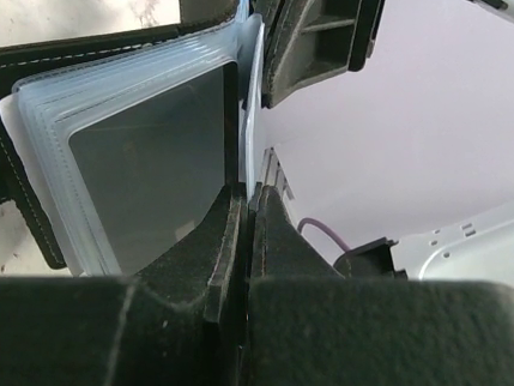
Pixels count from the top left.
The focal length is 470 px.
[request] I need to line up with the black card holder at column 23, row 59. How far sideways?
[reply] 2.6 in to the left
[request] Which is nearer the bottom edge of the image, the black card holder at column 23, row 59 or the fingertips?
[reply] the fingertips
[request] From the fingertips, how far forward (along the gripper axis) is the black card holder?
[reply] 0.9 in
